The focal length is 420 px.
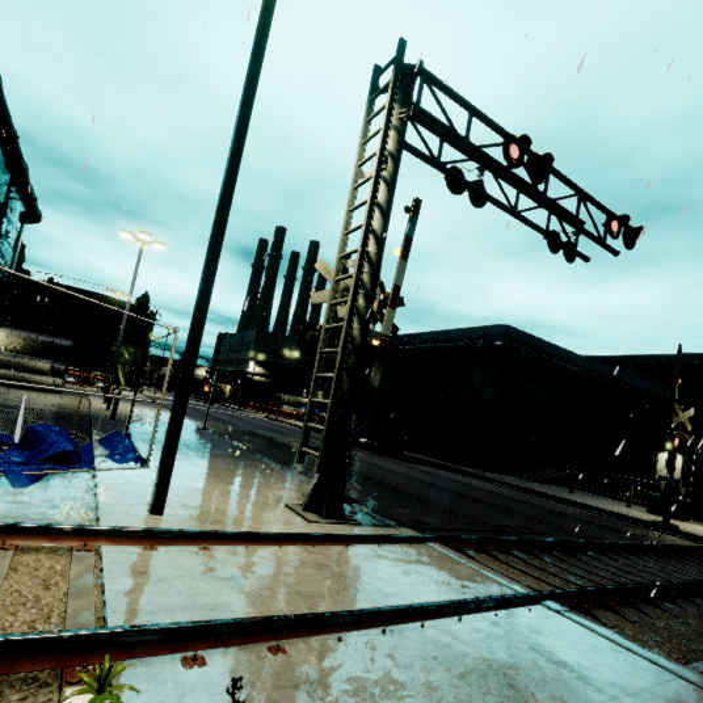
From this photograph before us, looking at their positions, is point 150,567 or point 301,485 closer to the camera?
point 150,567

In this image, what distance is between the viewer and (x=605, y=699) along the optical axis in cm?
342

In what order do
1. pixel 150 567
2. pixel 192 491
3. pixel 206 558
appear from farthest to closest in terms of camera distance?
pixel 192 491 > pixel 206 558 > pixel 150 567

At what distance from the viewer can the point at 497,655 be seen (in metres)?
3.77

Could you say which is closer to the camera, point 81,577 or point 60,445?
point 81,577

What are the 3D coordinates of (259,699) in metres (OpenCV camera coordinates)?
(-0.60, 2.23, 2.51)

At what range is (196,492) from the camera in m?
7.36

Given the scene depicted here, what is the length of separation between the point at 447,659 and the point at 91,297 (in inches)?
2535

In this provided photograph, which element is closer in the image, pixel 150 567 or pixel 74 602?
pixel 74 602

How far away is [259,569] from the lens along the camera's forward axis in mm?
4521

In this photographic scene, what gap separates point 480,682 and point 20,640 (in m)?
3.31

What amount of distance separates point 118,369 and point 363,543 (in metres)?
62.1

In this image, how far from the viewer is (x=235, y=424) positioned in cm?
3115

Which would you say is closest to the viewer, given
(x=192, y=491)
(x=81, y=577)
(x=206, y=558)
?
(x=81, y=577)

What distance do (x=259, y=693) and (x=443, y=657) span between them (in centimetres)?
174

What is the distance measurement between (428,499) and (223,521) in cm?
927

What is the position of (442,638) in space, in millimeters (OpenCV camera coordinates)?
(849, 2724, 3866)

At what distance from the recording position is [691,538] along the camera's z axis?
1668 centimetres

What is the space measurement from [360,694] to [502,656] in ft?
5.58

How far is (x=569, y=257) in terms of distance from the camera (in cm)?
1332

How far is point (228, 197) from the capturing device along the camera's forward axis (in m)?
6.38

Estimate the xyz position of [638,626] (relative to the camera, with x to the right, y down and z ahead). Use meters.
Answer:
(3.89, 3.78, 5.77)

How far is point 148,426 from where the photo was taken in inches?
631
